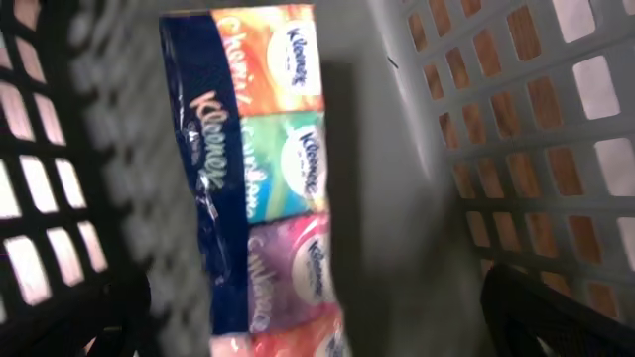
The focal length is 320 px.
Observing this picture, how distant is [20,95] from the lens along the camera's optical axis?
0.166 metres

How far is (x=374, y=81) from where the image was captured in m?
0.239

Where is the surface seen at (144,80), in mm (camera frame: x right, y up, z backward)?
(-112, 64, -211)

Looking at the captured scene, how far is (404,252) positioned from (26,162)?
23.3cm

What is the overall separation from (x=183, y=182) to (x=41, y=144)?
0.248 ft

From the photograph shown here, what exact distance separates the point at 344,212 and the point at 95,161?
16.8 cm

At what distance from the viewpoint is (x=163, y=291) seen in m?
0.209

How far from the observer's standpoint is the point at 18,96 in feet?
0.538

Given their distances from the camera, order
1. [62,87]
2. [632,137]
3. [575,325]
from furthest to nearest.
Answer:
[62,87] > [632,137] > [575,325]

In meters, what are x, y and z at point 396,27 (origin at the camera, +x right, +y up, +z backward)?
(0.059, 0.108, -0.230)

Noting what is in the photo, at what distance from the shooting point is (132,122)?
0.686 ft

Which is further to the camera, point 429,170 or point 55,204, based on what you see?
point 429,170

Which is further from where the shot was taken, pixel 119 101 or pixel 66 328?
pixel 119 101

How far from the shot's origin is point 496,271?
8.5 centimetres

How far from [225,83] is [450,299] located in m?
0.226

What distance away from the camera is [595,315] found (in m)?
0.063

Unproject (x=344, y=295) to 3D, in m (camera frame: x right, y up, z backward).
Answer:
(0.022, -0.085, -0.231)

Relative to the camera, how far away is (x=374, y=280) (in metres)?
0.235

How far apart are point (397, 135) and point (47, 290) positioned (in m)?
0.224

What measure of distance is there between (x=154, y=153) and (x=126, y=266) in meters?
0.074

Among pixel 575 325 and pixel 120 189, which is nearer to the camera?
pixel 575 325

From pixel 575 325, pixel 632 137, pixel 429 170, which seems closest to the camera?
pixel 575 325

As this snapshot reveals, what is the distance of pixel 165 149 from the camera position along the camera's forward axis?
0.212 m
